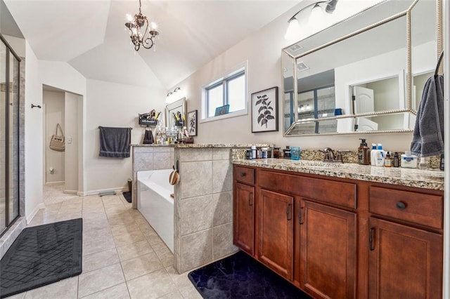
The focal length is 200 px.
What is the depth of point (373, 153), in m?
1.438
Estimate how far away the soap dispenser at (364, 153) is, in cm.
147.6
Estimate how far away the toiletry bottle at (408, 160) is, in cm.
130.9
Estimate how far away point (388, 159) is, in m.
1.381
